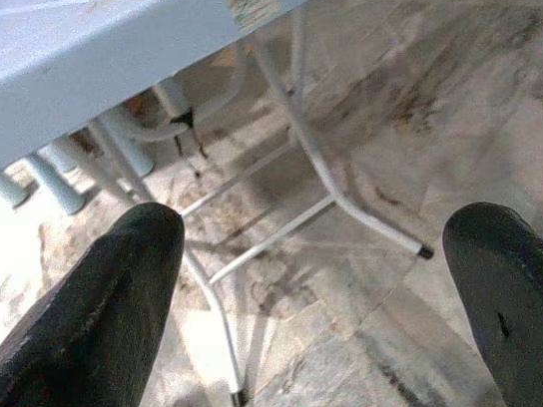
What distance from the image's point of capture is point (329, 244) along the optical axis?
97.2 centimetres

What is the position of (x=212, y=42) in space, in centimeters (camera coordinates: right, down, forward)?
(-3.5, -9.7, 24.6)

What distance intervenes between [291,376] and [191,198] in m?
0.615

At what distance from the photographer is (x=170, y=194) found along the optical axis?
49.47 inches

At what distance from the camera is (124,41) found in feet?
0.732

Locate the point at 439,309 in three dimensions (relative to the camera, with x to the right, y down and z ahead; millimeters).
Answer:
(340, 215, 803)

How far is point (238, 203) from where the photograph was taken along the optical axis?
114.7cm

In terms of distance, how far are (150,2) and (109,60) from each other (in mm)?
38

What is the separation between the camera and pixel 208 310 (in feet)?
3.143

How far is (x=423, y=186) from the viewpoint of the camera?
1.010 meters

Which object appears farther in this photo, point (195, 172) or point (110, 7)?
point (195, 172)

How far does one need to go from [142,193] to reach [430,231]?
631mm

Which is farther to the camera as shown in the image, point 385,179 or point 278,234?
point 385,179

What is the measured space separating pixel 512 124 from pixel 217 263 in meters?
0.854

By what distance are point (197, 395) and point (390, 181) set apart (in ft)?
2.249

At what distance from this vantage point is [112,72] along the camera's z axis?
0.229 metres

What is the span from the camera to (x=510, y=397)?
0.077m

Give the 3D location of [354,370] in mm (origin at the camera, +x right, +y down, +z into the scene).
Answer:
(163, 326, 779)

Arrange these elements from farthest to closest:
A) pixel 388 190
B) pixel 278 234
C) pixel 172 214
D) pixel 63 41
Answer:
pixel 388 190, pixel 278 234, pixel 63 41, pixel 172 214

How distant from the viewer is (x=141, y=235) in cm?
8.2

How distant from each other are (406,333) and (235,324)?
0.373 m

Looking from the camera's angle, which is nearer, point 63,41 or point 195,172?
point 63,41

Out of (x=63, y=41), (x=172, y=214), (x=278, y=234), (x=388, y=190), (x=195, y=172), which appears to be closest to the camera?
(x=172, y=214)
